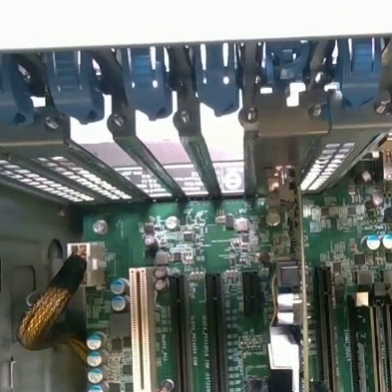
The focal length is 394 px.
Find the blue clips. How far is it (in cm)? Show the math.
Pixel: (148, 79)
Edge pixels: (125, 86), (166, 80)
Size in pixels = sqrt((166 - 125)**2 + (86 - 80)**2) = 41 px
Physical size ~ 1.2 cm
Depth = focal length * physical size / size in pixels = 394 * 1.2 / 41 = 11.5 cm
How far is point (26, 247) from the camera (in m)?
0.182
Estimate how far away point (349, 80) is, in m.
0.111
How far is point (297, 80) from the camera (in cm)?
12.1
